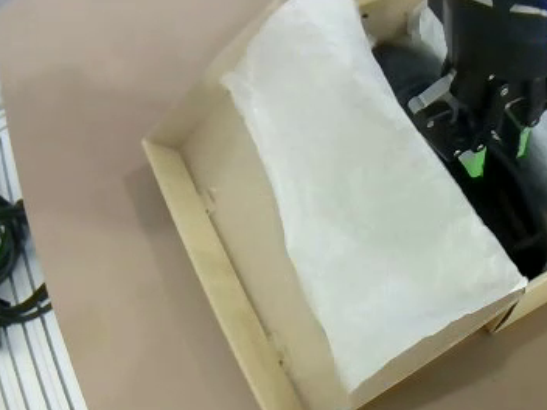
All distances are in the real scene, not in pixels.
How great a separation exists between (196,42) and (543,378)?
557mm

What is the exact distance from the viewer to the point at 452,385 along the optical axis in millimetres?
425

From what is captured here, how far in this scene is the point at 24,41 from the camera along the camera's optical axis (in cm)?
85.5

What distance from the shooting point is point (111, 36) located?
0.78 metres

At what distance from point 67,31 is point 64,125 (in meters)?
0.20

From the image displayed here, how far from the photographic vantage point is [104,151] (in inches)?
26.27

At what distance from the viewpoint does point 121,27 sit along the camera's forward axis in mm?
775

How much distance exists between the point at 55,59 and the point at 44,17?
0.13 meters

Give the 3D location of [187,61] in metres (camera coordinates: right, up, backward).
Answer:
(-0.109, 0.181, -0.695)

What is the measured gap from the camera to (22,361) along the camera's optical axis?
2.062ft

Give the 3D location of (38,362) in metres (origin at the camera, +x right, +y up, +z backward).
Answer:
(-0.285, -0.180, -0.622)

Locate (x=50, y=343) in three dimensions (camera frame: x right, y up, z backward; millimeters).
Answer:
(-270, -159, -631)

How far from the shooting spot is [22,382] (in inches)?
24.22

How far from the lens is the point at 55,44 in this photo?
2.674 feet

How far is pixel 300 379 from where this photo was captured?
1.531 feet
